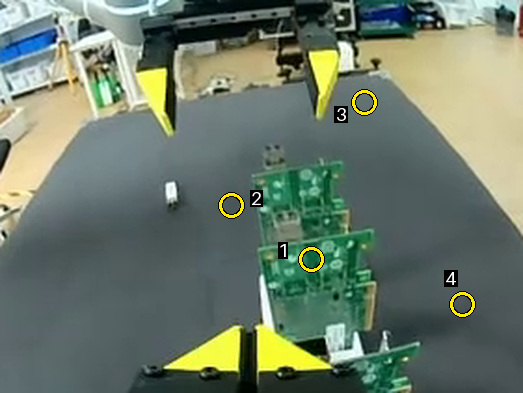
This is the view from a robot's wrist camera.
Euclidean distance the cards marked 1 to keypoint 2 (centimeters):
29.1
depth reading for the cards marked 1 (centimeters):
21.9
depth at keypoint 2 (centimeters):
50.2
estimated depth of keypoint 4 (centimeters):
31.9
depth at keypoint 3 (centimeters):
68.5
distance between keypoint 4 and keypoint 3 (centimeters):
45.4
